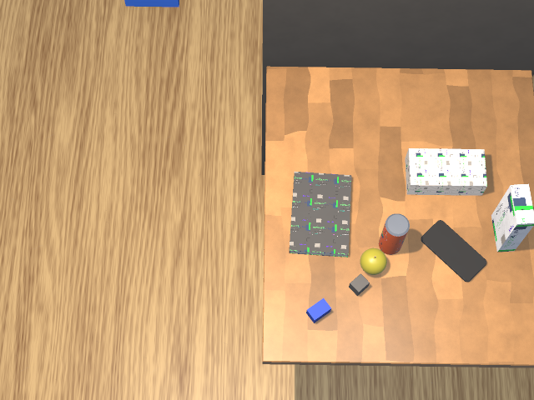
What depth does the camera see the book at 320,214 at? 2.23 m
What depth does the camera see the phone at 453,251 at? 2.21 m
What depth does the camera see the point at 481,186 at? 2.22 m
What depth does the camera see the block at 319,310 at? 2.13 m
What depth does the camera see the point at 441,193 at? 2.26 m
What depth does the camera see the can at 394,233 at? 2.09 m
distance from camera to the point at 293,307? 2.16 m
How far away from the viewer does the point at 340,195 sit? 2.24 m
